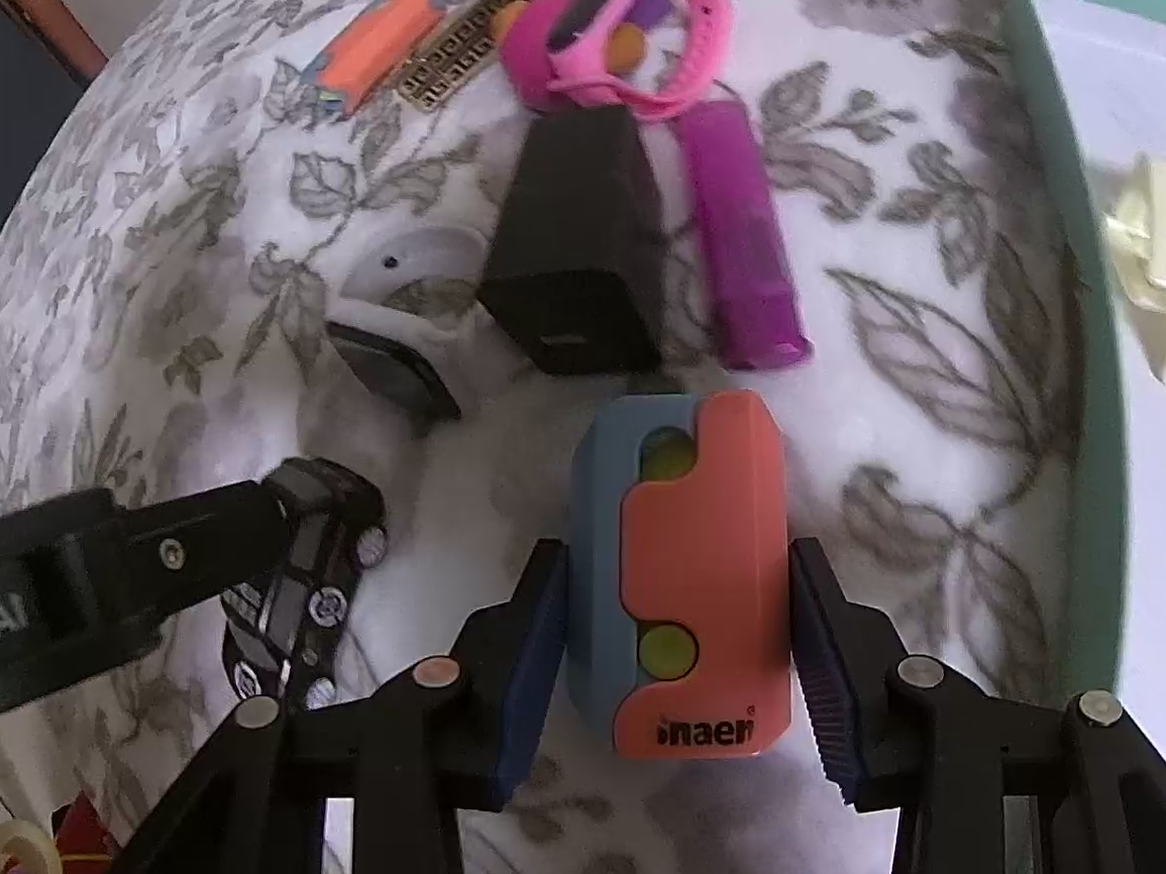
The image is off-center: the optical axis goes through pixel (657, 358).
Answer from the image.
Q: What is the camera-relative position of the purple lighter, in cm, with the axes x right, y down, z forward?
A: (1.8, -3.0, 14.2)
